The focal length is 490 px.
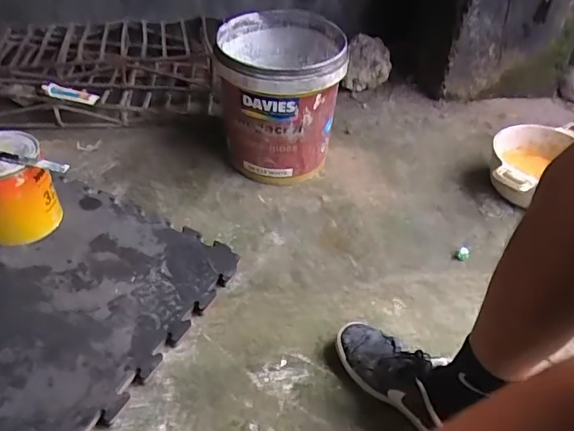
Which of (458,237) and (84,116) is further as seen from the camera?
(84,116)

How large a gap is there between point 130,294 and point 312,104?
1.781 feet

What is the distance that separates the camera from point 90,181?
1.187 m

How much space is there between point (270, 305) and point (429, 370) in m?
0.324

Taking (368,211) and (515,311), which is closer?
(515,311)

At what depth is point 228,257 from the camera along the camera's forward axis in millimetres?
994

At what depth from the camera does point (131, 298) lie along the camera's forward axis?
35.45 inches

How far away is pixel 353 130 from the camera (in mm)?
1390

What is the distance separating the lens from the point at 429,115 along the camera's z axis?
149.0 cm

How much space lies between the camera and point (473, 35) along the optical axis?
1498 millimetres

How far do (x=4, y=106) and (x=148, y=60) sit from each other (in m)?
0.450

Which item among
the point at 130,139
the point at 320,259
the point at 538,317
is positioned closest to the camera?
the point at 538,317

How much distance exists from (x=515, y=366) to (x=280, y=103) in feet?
2.237

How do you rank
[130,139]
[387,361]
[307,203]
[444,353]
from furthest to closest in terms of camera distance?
[130,139]
[307,203]
[444,353]
[387,361]

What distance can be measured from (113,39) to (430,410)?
4.809 ft

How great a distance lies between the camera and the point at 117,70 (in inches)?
57.40

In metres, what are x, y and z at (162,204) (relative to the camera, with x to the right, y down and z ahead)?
(-0.282, -0.026, 1.110)

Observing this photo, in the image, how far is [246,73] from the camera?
3.288ft

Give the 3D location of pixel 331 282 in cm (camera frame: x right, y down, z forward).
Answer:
(8.7, 13.2, 96.7)

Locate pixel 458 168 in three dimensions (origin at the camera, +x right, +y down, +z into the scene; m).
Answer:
(0.460, -0.126, 1.312)

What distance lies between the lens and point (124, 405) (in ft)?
2.506

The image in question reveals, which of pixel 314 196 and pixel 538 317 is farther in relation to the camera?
pixel 314 196

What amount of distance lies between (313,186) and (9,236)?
661 mm
